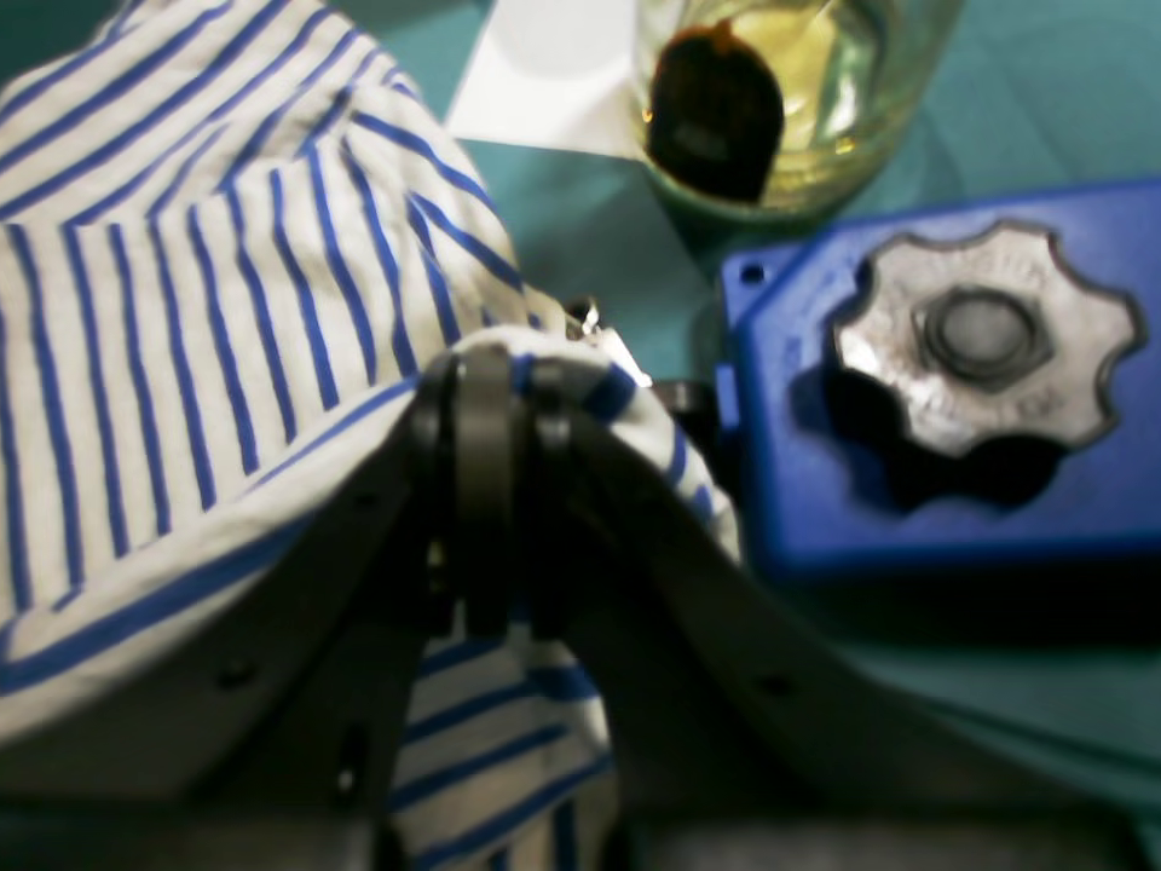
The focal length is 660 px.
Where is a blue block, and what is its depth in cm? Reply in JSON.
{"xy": [977, 375], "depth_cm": 15.0}
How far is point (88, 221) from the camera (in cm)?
27.4
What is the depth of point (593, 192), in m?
0.248
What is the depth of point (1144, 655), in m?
0.180
